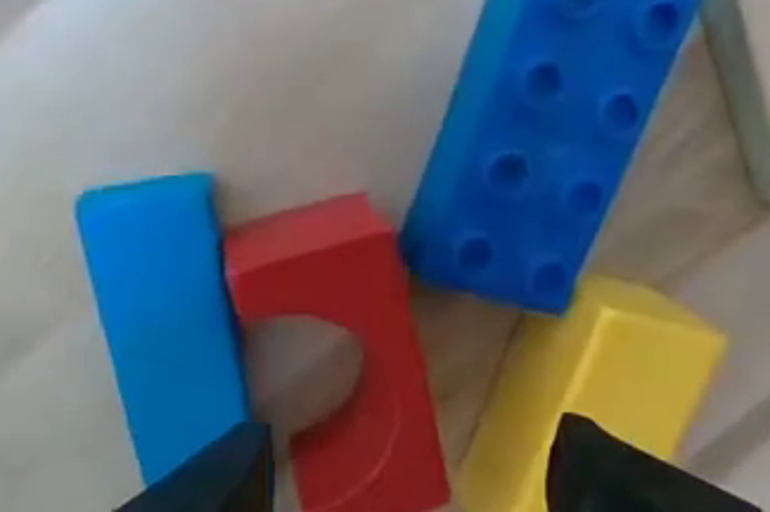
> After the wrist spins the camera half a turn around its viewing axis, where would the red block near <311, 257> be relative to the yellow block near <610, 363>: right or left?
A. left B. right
B
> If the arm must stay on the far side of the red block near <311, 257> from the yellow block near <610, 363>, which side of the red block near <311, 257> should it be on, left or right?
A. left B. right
A
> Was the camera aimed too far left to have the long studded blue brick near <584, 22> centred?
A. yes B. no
A
